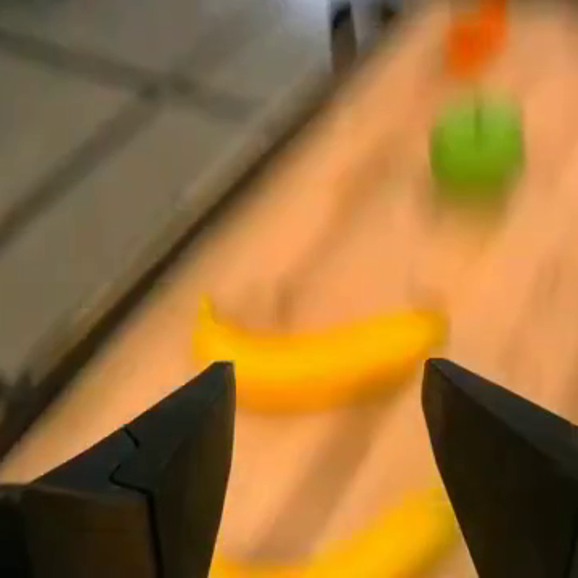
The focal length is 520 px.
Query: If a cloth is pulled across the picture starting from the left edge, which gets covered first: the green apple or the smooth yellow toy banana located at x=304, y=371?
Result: the smooth yellow toy banana
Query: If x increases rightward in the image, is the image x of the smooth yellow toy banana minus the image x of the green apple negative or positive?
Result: negative
